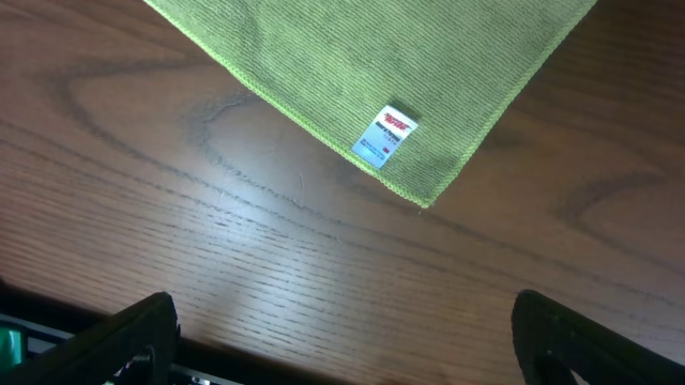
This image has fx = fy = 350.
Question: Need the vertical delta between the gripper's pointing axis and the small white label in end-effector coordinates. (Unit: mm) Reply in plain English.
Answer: It's 20 millimeters up.

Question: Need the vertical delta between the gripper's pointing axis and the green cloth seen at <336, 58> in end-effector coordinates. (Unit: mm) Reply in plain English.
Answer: It's 58 millimeters up.

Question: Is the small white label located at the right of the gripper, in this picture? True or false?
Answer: true

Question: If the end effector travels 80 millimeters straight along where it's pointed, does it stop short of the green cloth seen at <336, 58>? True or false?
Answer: true

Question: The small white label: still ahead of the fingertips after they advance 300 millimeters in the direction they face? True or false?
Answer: false

